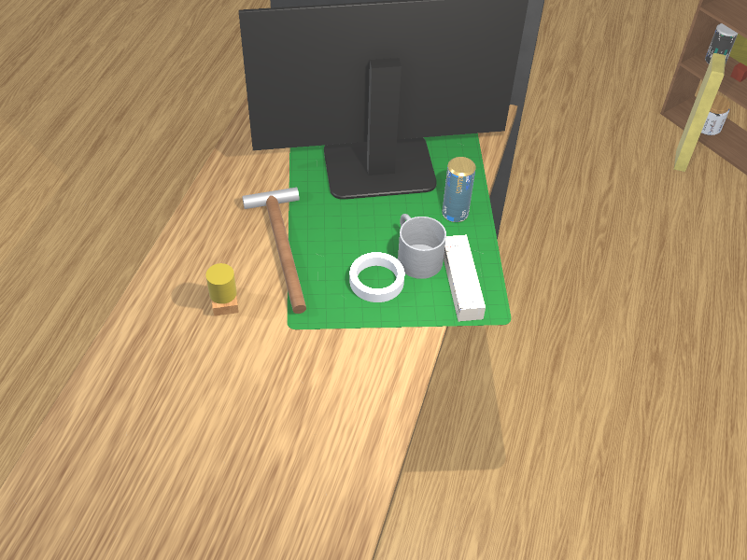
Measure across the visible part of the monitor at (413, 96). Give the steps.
True size ~ 51.3 cm
Opposite edges: (249, 107), (511, 91)
Apparent size = sqrt((511 - 249)**2 + (107 - 91)**2) = 262 px
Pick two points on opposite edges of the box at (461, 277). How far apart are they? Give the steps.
True size ~ 5.2 cm
Opposite edges: (449, 281), (476, 274)
Apparent size = sqrt((476 - 449)**2 + (281 - 274)**2) = 28 px
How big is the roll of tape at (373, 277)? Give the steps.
True size ~ 9.8 cm
Opposite edges: (350, 277), (403, 277)
Apparent size = 403 - 350 = 53 px
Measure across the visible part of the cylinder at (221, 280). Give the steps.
True size ~ 7.2 cm
Opposite edges: (218, 263), (225, 303)
Apparent size = sqrt((225 - 218)**2 + (303 - 263)**2) = 41 px
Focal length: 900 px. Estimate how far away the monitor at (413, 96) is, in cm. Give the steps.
Depth = focal length * true size / apparent size = 900 * 51.3 / 262 = 176.2 cm
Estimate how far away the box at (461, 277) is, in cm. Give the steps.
Depth = focal length * true size / apparent size = 900 * 5.2 / 28 = 167.1 cm
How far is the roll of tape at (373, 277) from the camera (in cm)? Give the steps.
Depth = focal length * true size / apparent size = 900 * 9.8 / 53 = 166.4 cm
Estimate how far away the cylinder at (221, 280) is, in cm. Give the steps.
Depth = focal length * true size / apparent size = 900 * 7.2 / 41 = 158.0 cm
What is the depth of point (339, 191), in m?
1.825
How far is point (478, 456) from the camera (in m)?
2.185
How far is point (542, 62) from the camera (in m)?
3.185
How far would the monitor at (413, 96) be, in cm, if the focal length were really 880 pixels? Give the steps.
Depth = focal length * true size / apparent size = 880 * 51.3 / 262 = 172.3 cm
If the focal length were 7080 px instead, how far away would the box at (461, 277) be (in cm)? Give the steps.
Depth = focal length * true size / apparent size = 7080 * 5.2 / 28 = 1314.9 cm
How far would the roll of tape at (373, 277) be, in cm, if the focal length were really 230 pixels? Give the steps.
Depth = focal length * true size / apparent size = 230 * 9.8 / 53 = 42.5 cm
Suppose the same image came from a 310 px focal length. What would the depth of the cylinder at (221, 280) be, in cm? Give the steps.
Depth = focal length * true size / apparent size = 310 * 7.2 / 41 = 54.4 cm
